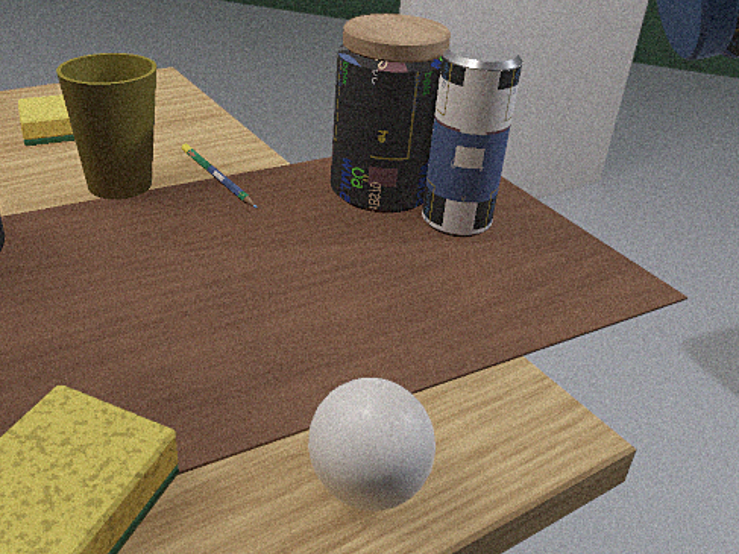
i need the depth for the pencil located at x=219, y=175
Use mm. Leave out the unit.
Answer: 571
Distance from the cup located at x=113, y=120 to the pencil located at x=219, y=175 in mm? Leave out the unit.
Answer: 104
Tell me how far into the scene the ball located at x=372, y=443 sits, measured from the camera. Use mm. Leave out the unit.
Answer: 300
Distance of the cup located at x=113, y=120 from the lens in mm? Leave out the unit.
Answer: 494
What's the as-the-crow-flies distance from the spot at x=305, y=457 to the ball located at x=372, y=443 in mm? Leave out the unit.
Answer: 66
